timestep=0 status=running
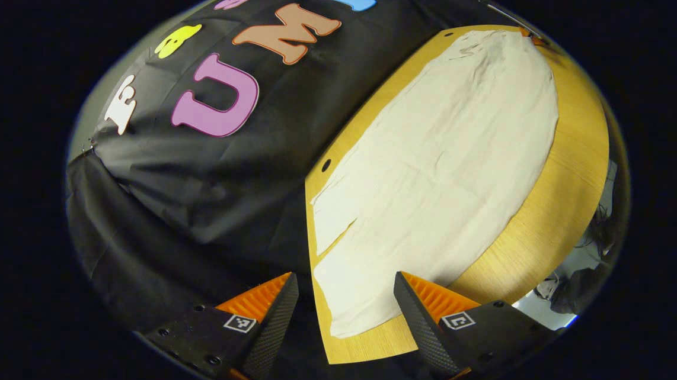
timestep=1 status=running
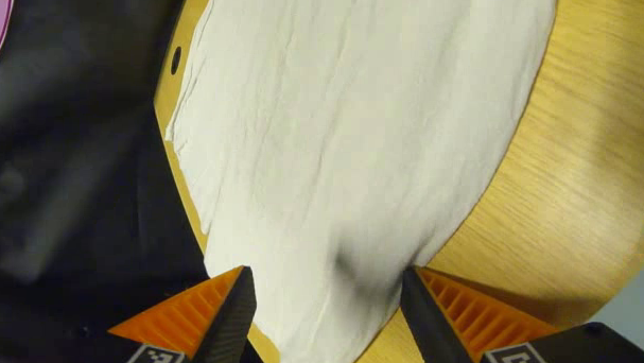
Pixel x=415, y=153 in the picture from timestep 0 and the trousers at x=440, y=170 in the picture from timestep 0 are 72 mm apart.
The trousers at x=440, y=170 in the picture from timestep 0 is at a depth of 223 mm.
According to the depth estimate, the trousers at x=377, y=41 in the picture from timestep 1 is 151 mm from the camera.
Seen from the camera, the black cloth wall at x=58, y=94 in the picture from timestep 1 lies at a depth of 484 mm.
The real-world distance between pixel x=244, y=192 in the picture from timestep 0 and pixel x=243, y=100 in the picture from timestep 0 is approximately 394 mm.
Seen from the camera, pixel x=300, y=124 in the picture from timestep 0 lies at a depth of 644 mm.
